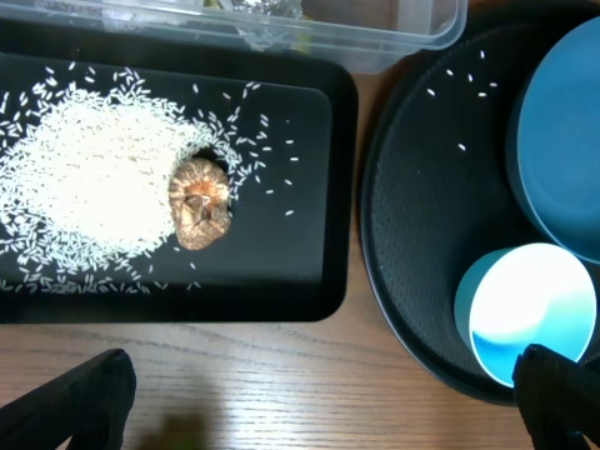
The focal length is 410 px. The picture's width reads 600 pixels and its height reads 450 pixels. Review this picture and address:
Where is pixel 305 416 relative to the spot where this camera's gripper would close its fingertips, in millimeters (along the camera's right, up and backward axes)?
(0, -128, -247)

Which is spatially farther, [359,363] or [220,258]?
[359,363]

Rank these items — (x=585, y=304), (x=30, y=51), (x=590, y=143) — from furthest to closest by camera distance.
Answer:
1. (x=590, y=143)
2. (x=585, y=304)
3. (x=30, y=51)

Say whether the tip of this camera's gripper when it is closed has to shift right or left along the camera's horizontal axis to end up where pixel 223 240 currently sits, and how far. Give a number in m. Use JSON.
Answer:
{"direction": "left", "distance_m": 0.064}

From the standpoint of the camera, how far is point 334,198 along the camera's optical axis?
32.3 cm

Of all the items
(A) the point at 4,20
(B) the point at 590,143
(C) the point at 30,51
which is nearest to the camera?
(A) the point at 4,20

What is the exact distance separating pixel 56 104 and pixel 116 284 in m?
0.13

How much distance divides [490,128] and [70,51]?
33.0cm

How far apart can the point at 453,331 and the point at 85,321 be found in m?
0.29

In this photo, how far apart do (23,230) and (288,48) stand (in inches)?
8.81

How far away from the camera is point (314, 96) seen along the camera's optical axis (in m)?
0.32

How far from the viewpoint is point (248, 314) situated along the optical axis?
0.32 m

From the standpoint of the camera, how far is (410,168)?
1.101 feet

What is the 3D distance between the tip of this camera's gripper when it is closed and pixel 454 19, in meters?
0.22

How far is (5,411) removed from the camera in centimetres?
6.7

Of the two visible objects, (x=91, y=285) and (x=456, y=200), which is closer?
(x=91, y=285)

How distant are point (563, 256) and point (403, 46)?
0.725 feet

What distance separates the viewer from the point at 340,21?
0.32 metres

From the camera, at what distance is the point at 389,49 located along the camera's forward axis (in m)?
0.25

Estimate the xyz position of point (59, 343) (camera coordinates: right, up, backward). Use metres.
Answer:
(-0.177, -0.087, -0.308)

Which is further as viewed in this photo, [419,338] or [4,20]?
[419,338]

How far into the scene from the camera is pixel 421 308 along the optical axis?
1.141 ft

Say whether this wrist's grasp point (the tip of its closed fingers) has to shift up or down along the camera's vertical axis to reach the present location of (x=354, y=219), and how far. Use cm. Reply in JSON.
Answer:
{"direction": "up", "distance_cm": 3.9}

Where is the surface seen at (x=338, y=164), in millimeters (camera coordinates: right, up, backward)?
(30, 48, -321)

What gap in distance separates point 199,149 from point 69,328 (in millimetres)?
163

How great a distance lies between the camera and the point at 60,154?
0.967 ft

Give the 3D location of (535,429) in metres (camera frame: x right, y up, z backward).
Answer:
(0.051, -0.045, -0.084)
